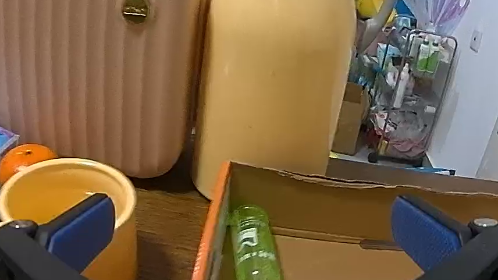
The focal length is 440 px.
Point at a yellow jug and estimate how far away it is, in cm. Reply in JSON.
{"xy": [283, 31], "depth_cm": 35.2}
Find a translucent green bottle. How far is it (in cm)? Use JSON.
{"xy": [251, 234], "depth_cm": 33.1}
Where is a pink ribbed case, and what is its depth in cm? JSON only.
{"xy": [34, 47], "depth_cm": 36.0}
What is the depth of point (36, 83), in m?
0.37
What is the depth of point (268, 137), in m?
0.38
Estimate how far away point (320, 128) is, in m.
0.40
